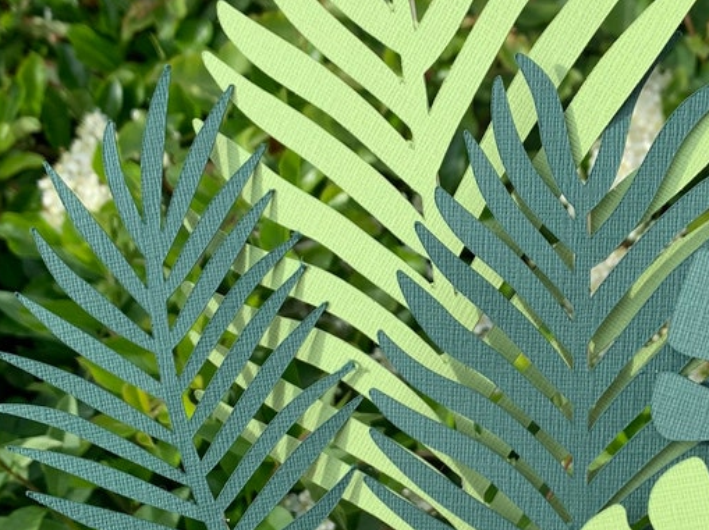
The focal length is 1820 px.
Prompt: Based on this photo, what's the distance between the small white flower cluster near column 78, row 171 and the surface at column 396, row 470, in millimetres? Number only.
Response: 189

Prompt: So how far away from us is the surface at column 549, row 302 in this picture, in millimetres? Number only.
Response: 289

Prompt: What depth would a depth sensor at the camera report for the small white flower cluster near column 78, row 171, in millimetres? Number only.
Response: 454

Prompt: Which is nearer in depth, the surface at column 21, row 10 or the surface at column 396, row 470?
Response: surface at column 396, row 470

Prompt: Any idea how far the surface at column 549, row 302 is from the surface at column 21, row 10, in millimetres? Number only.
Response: 260

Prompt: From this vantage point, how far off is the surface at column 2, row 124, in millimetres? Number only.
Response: 451

